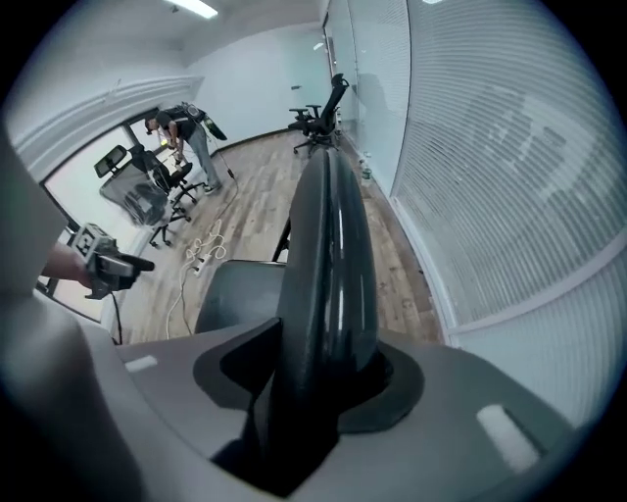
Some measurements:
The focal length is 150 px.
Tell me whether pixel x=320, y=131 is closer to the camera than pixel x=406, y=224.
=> nope
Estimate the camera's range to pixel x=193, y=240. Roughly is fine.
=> roughly 138 centimetres
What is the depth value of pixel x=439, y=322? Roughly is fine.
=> roughly 64 centimetres
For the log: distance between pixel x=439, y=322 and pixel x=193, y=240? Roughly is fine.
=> roughly 221 centimetres
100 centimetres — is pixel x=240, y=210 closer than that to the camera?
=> nope
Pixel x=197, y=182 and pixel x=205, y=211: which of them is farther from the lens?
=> pixel x=197, y=182
